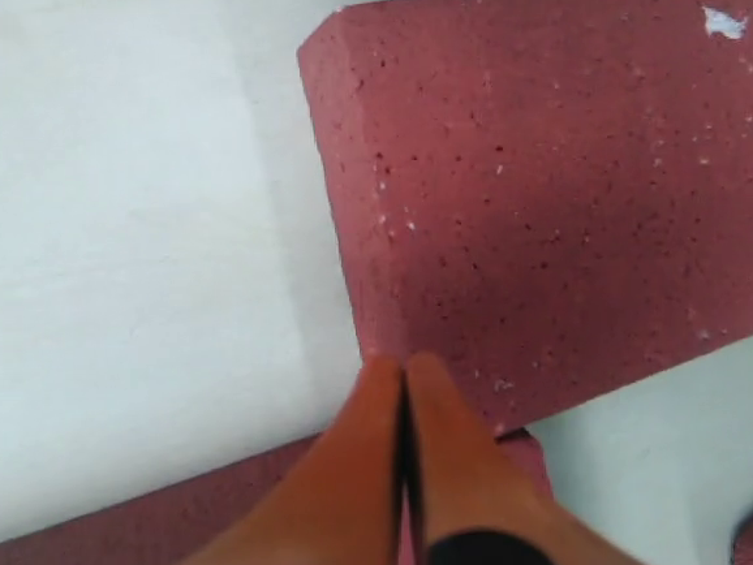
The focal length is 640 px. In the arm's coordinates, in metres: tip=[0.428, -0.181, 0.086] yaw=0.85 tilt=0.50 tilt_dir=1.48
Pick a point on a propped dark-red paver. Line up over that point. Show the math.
Propped dark-red paver: pixel (571, 160)
Where the gripper would land: (286, 315)
Error right in the picture ≈ 0.067 m
Error up in the picture ≈ 0.048 m
Picture right, in the arm's axes = (cos(yaw), sin(yaw)) = (cos(0.85), sin(0.85)) = (0.660, 0.751)
Picture up, in the arm's axes = (-sin(yaw), cos(yaw)) = (-0.751, 0.660)
Move = error right · picture right + error up · picture up = 0.067 · (0.660, 0.751) + 0.048 · (-0.751, 0.660) = (0.008, 0.082) m
New position = tip + move = (0.428, -0.181) + (0.008, 0.082) = (0.436, -0.099) m
Length of the move = √(0.008² + 0.082²) = 0.082 m
Lined up to begin with (within 0.02 m)? 0.082 ≥ 0.02, so no
